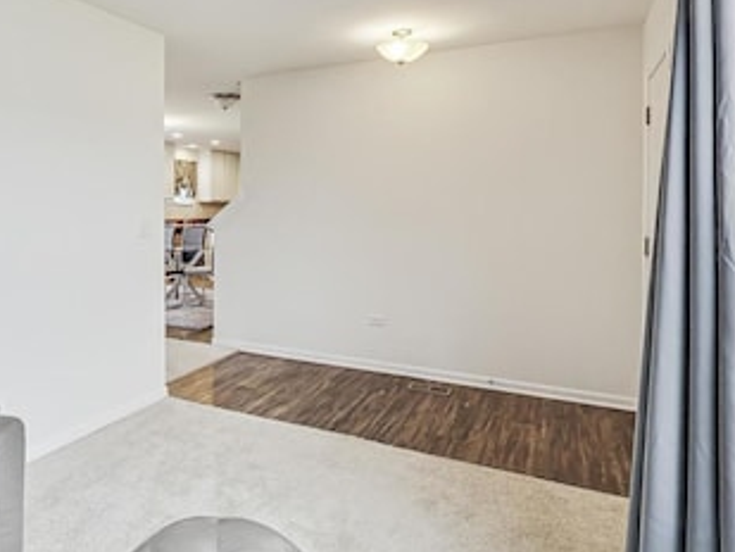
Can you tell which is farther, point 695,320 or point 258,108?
point 258,108

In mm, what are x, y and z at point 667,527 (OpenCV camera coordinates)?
(653, 572, 1537)

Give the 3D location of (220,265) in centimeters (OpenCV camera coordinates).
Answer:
(-141, -10, 534)

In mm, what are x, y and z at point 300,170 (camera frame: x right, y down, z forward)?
(-607, -906, 4970)

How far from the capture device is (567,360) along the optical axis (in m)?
4.43

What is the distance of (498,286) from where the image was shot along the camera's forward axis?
14.9ft

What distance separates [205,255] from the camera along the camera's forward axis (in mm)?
8411

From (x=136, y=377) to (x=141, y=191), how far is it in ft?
3.99

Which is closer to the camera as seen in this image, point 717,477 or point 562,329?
point 717,477

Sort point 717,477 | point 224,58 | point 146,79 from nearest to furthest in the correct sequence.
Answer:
point 717,477
point 146,79
point 224,58

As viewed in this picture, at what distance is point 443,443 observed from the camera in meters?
3.43

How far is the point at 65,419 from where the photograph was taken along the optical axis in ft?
9.85

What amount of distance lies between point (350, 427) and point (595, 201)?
2.21 meters

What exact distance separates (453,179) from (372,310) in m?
1.19

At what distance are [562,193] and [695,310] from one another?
2.99m

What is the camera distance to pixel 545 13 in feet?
12.4

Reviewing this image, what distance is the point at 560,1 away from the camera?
3563mm

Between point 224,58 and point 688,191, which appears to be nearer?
point 688,191

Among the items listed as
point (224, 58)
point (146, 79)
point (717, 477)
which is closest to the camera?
point (717, 477)

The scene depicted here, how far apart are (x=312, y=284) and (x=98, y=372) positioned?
2.15m

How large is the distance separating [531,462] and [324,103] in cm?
308

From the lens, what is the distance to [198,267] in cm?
784

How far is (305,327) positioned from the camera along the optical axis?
5094 mm
